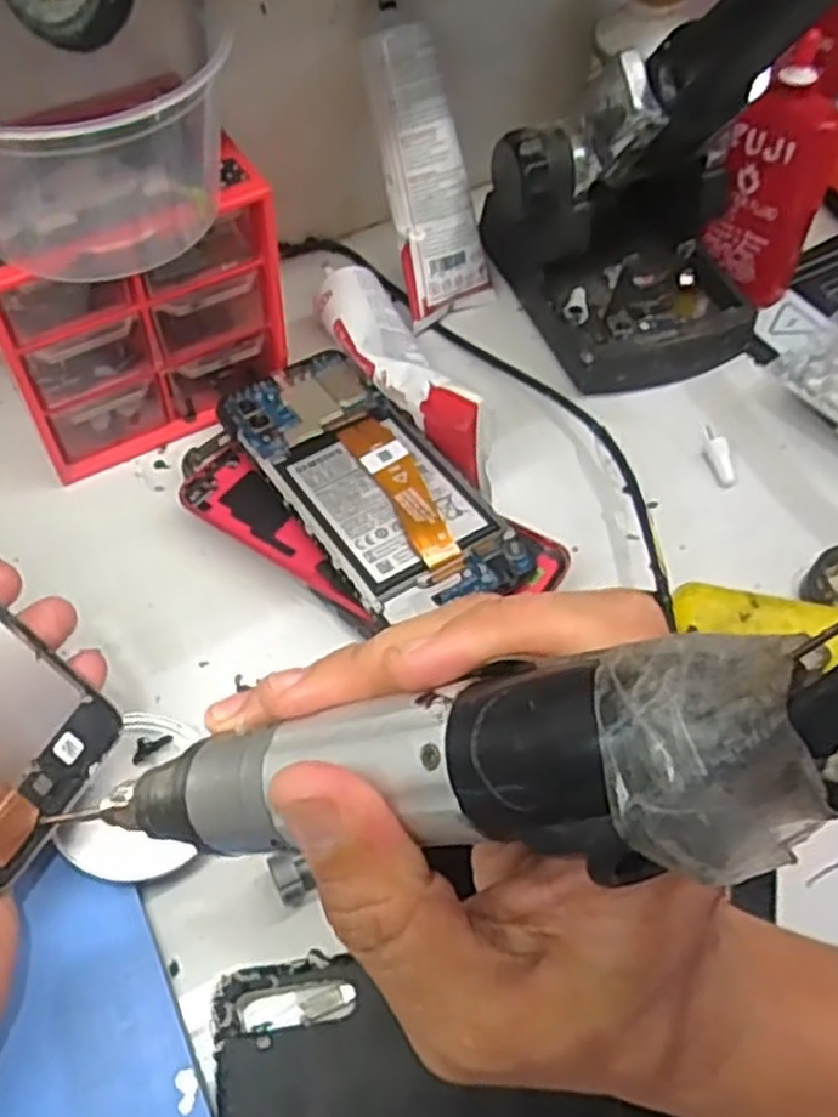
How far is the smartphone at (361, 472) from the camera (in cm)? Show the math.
Edge pixels: (285, 368), (509, 594)
Real size across the view ≈ 14.4 cm
Apparent size = √((509 - 285)² + (594 - 368)²) = 318 px
Focal length ≈ 910 px
Distance from the camera = focal length · real size / apparent size = 910 · 14.4 / 318 = 41.2 cm
